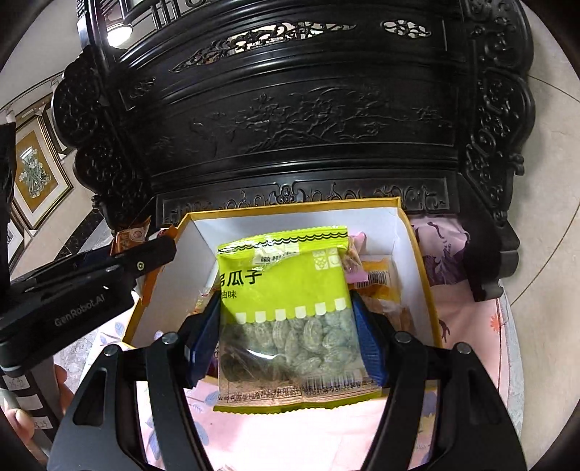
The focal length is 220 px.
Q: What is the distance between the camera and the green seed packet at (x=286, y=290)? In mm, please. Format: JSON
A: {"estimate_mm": 96}
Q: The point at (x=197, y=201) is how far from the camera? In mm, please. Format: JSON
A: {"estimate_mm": 422}
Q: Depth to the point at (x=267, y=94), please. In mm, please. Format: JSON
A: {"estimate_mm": 282}
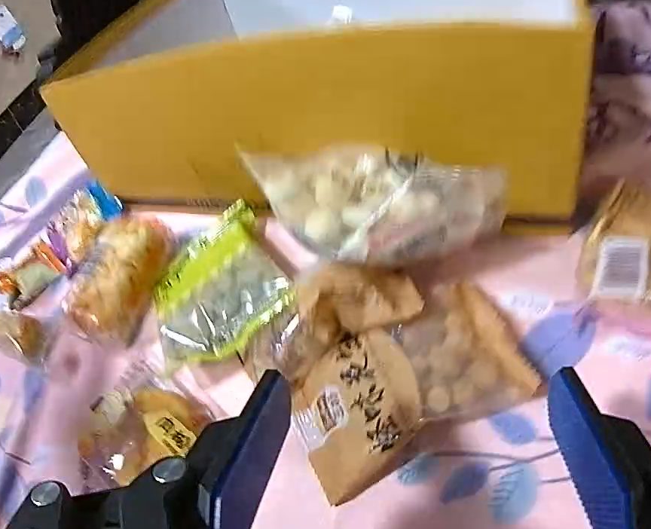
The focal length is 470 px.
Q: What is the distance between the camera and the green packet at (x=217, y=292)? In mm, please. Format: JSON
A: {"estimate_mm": 228}
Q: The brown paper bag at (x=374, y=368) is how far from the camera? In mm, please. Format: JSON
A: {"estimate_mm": 184}
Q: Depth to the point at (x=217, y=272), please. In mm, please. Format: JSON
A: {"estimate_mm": 239}
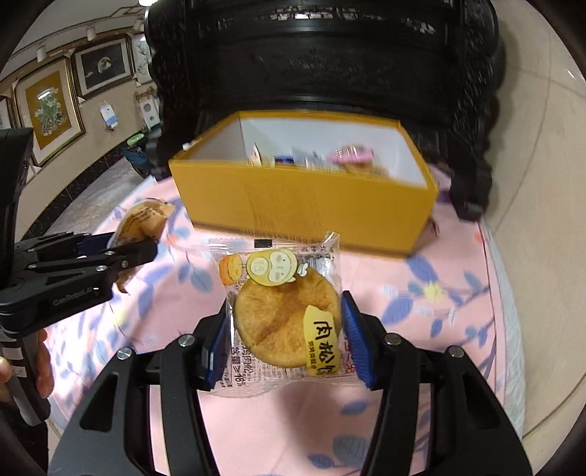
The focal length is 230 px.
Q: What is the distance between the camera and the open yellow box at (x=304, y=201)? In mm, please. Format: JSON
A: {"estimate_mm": 247}
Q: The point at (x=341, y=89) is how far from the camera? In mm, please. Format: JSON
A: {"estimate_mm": 404}
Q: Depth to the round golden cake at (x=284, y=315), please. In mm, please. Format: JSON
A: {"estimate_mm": 98}
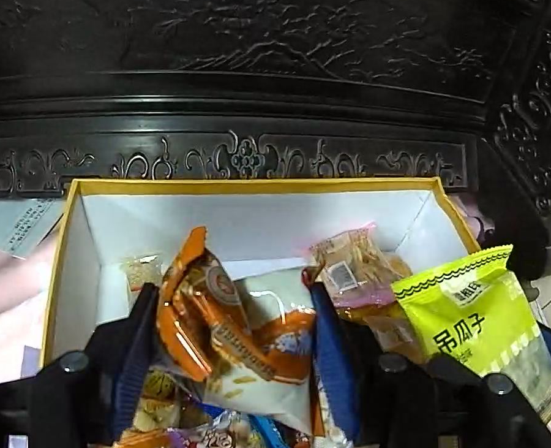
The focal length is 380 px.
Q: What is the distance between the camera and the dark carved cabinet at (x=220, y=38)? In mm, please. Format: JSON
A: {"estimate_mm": 295}
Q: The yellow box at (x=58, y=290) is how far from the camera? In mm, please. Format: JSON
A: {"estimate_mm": 206}
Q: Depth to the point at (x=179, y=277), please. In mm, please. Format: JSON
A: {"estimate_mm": 113}
